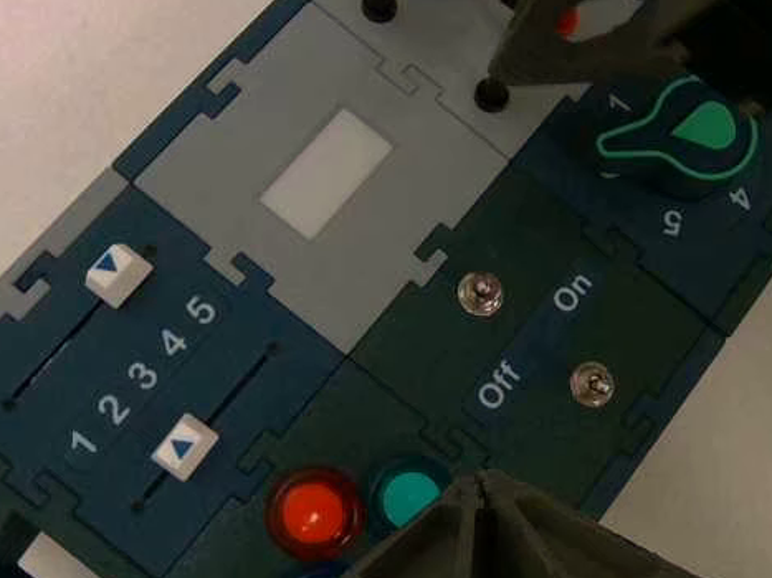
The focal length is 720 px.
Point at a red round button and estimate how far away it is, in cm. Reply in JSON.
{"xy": [314, 507], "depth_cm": 24.1}
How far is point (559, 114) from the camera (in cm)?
28.0
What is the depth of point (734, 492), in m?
0.317
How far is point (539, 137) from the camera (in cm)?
27.8
